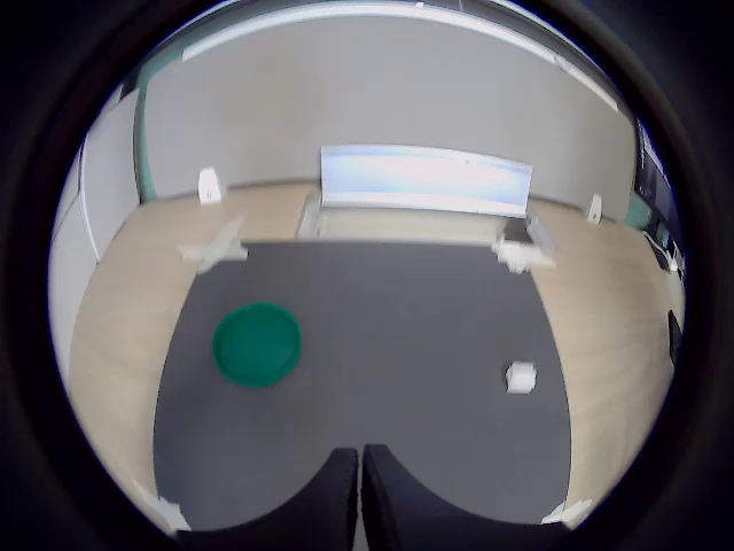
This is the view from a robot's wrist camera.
**Distance between the white terminal at pixel column 520, row 377 and the green lid at pixel column 257, row 344 please
Round it.**
Roughly 23 cm

**Which is at a greater distance from the camera, the green lid at pixel column 257, row 344 or the point at column 240, row 470?**
The green lid at pixel column 257, row 344

**Could you tell me how far apart the point at column 453, row 463 and the point at column 165, row 441 really are? Round it.**
Roughly 25 cm

**What's the front-to-back distance from the point at column 453, row 463 to the point at column 131, row 354, relative to the camera? Round it.**
Roughly 4 cm

